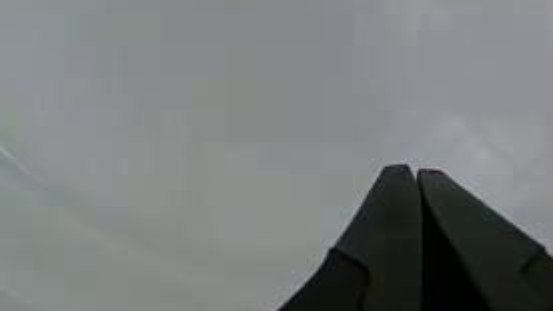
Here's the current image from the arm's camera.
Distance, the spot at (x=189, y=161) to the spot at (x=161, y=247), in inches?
0.9 in
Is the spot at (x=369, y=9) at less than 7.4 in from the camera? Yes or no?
yes
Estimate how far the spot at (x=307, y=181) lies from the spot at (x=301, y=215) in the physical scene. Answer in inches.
0.3 in
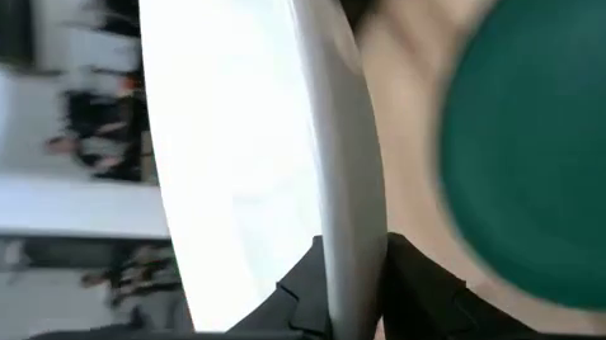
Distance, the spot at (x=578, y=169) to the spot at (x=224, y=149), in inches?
9.8 in
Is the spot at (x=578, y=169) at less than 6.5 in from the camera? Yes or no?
no
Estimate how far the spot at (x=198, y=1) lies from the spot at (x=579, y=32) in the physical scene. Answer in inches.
10.8 in
